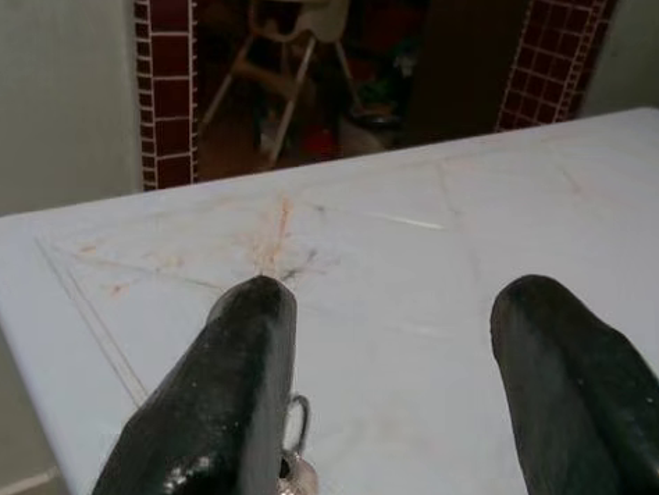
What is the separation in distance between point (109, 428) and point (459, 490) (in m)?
0.12

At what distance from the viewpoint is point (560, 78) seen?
1197 mm

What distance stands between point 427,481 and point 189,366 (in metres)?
0.15

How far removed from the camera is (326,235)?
0.33 metres

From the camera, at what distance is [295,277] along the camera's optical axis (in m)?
0.29

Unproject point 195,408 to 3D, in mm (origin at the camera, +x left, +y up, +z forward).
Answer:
(15, -18, 61)

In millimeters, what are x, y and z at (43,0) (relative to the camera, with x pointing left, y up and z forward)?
(301, 260, 601)

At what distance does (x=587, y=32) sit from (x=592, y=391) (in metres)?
1.27

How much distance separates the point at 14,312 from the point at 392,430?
6.70 inches

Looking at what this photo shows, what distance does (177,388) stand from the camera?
64 mm

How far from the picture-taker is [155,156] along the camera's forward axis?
0.71m

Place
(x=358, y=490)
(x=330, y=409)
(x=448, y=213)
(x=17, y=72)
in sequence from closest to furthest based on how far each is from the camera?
(x=358, y=490) → (x=330, y=409) → (x=448, y=213) → (x=17, y=72)

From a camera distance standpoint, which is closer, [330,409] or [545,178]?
[330,409]

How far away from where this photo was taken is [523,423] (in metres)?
0.09

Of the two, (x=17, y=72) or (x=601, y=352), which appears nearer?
(x=601, y=352)

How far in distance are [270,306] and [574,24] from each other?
128.3cm

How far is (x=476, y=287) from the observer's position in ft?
1.00

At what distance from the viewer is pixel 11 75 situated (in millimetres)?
616

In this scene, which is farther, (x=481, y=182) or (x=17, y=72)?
(x=17, y=72)

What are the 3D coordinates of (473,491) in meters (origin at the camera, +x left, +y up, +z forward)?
(-0.050, -0.085, 0.188)

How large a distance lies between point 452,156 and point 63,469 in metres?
0.39

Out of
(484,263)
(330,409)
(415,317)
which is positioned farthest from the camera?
(484,263)

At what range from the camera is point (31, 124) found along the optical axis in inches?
25.44
